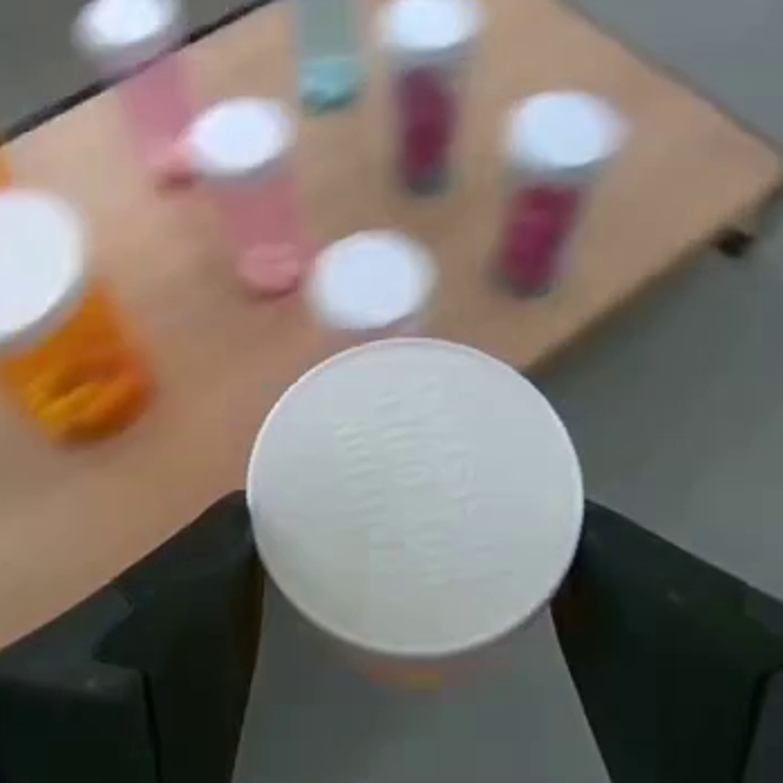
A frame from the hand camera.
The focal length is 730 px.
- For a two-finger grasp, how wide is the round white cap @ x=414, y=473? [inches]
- 1.7 in
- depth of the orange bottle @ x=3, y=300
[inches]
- 6.5 in
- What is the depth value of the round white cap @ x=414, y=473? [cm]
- 9.7 cm
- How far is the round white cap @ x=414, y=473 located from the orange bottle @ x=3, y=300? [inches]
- 4.6 in
